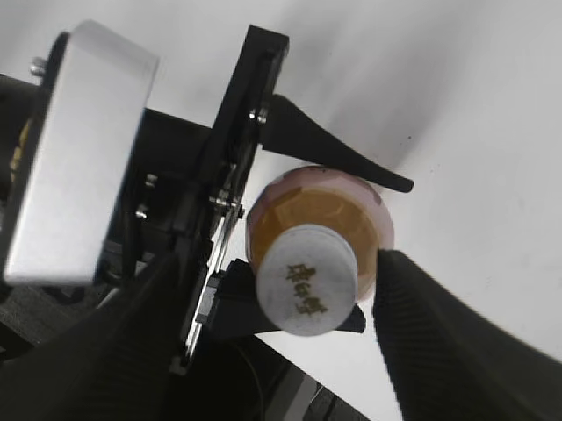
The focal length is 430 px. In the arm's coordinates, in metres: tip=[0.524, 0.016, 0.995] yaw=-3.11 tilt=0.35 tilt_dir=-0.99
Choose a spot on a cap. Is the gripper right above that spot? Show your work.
Cap: pixel (305, 279)
Spot straight below the gripper: (281, 280)
Gap right in the image: about 0.007 m
Gap up in the image: about 0.001 m
Image right, in the arm's axes = (cos(yaw), sin(yaw)) = (cos(-3.11), sin(-3.11)) = (-1.000, -0.032)
Image up, in the arm's axes = (-sin(yaw), cos(yaw)) = (0.032, -1.000)
Move = gap right * image right + gap up * image up = 0.007 * (-1.000, -0.032) + 0.001 * (0.032, -1.000) = (-0.007, -0.001) m
Target = tip + move = (0.524, 0.016) + (-0.007, -0.001) = (0.517, 0.015) m
Length of the move = sqrt((-0.007)^2 + (-0.001)^2) = 0.007 m
Lined up (within 0.02 m)? 0.007 < 0.02, so yes
